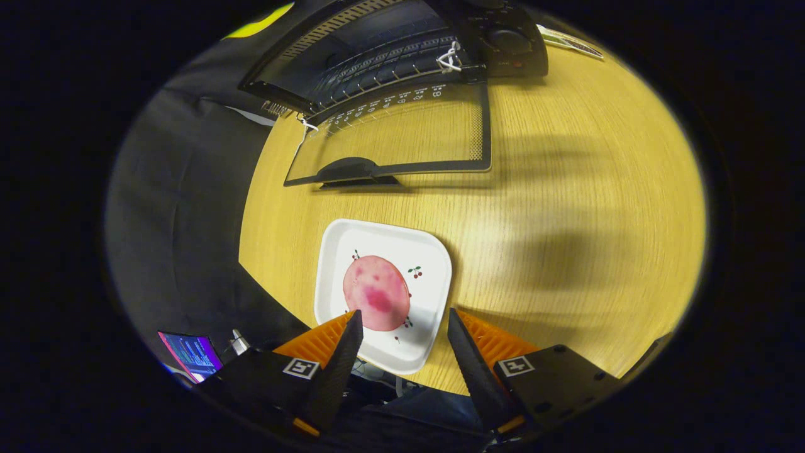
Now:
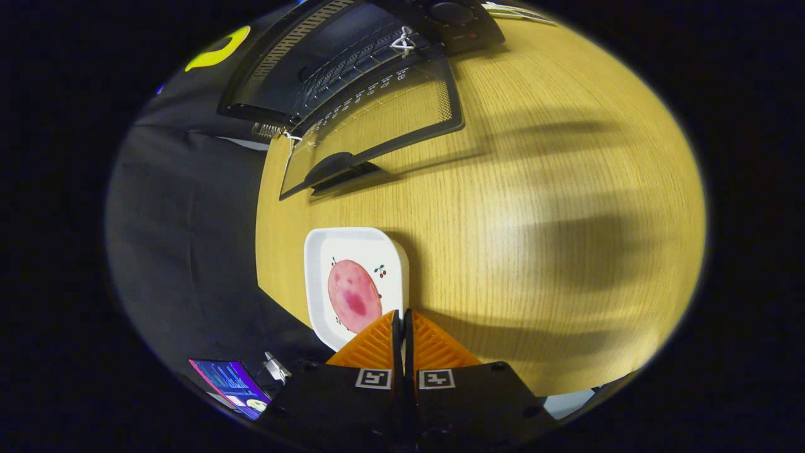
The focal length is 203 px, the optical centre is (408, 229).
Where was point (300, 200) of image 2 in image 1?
[303, 188]
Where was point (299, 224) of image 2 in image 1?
[296, 211]
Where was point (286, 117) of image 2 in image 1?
[305, 103]
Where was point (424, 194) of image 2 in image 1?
[432, 211]
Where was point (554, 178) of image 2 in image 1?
[549, 221]
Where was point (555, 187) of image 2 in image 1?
[547, 228]
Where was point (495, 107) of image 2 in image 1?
[516, 143]
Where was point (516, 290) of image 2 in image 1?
[495, 306]
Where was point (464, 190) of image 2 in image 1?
[470, 217]
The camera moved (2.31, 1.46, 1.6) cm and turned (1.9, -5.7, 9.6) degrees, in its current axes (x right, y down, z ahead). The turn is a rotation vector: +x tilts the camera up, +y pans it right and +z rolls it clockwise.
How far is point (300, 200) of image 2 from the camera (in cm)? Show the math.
Same point in image 1: (303, 188)
Lens distortion: too large to triangulate
Estimated depth ~ 30.0 cm
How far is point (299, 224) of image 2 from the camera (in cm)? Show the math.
Same point in image 1: (296, 211)
Lens distortion: too large to triangulate
Estimated depth ~ 29.5 cm
